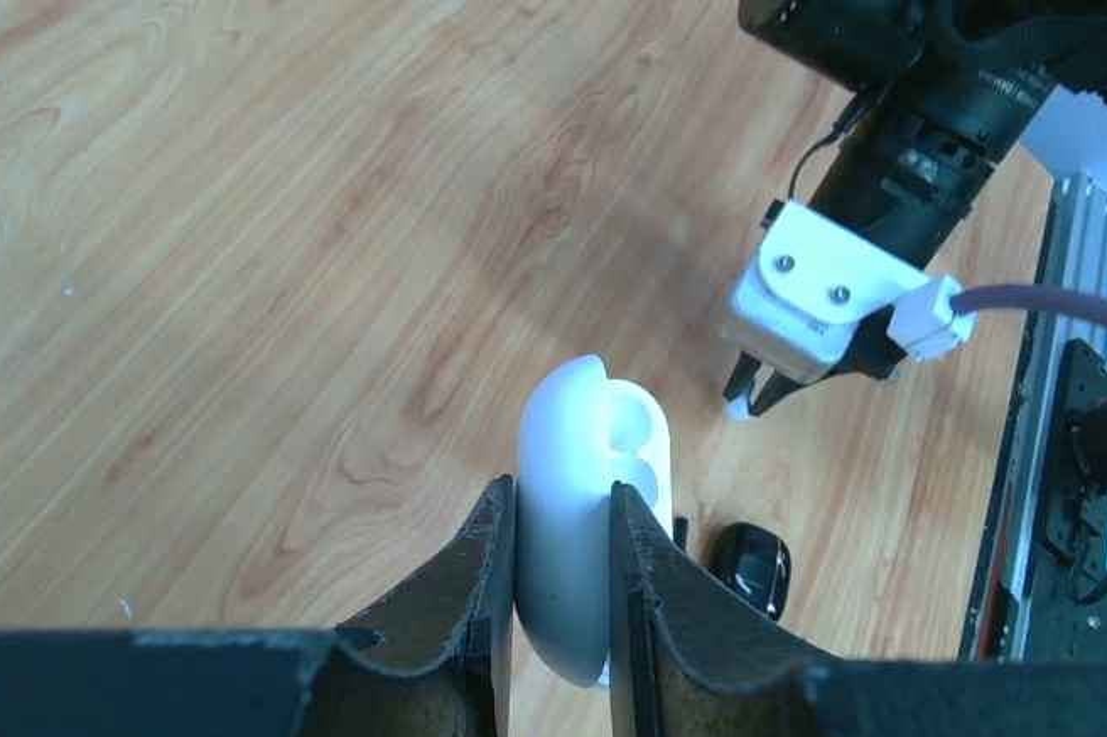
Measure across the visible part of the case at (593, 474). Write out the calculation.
Actual size ~ 6.3 cm
Opposite edges: (591, 687), (595, 355)
Size in the image = sqrt((595 - 591)**2 + (687 - 355)**2) = 332 px
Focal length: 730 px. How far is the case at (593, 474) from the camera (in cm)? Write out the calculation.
Distance = focal length * actual size / size in the image = 730 * 6.3 / 332 = 13.9 cm
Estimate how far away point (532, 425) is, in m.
0.142
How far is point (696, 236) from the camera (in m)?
0.447
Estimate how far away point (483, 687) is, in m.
0.086
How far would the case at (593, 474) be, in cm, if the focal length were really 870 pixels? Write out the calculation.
Distance = focal length * actual size / size in the image = 870 * 6.3 / 332 = 16.5 cm
